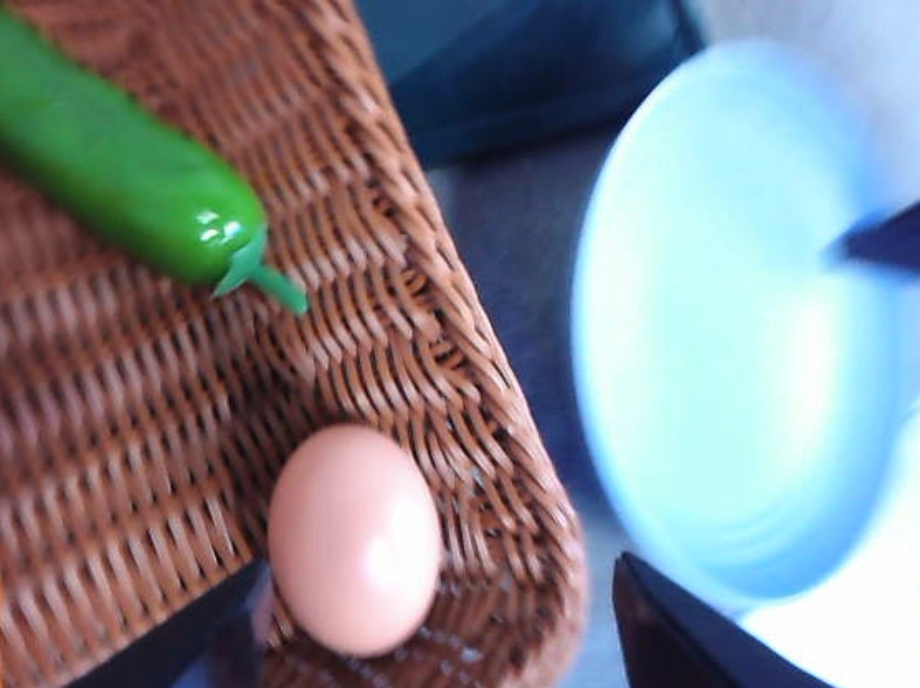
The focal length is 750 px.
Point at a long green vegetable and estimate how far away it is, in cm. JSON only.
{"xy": [156, 193], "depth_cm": 17.5}
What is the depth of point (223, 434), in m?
0.209
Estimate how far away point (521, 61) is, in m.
0.311
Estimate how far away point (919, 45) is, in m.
0.561
